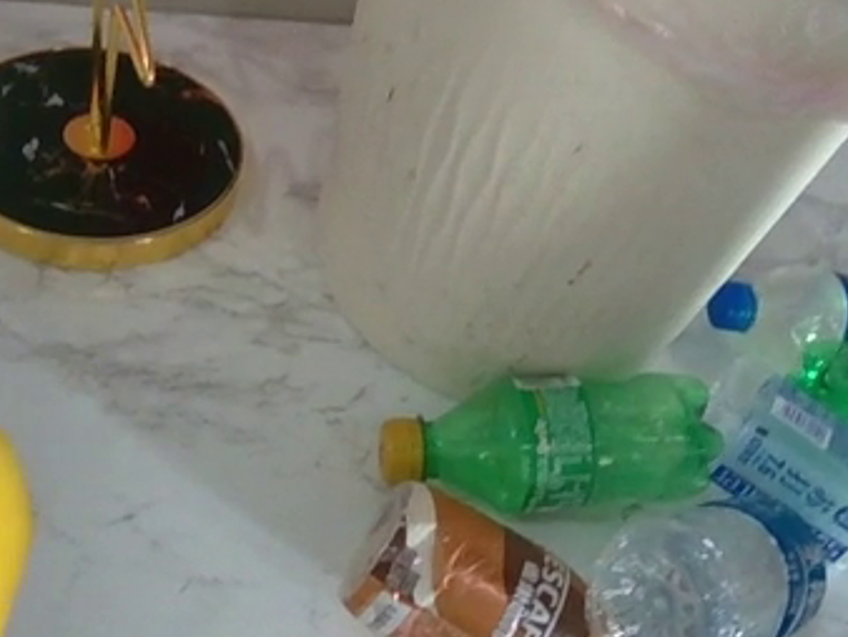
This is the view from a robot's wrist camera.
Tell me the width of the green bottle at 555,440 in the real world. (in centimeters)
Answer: 5.9 centimeters
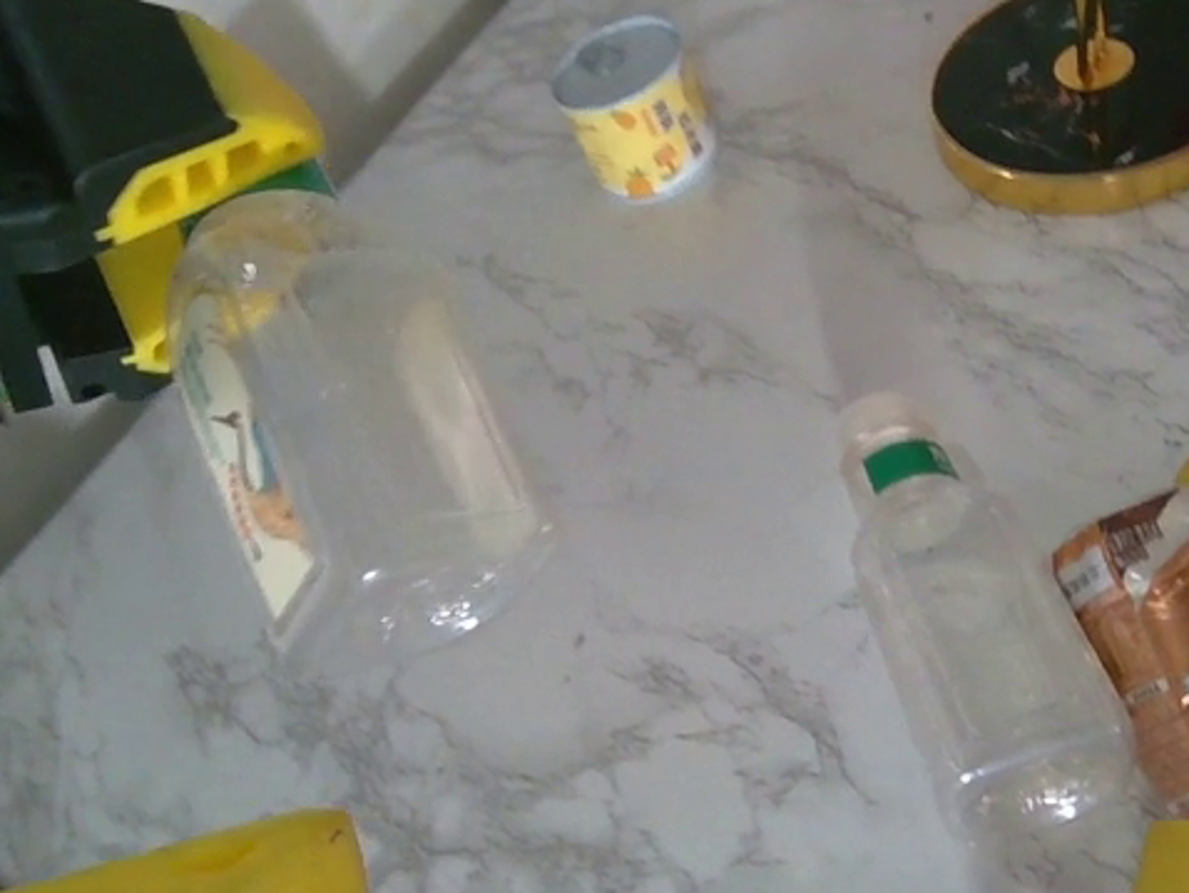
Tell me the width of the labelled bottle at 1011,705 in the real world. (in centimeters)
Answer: 5.6 centimeters
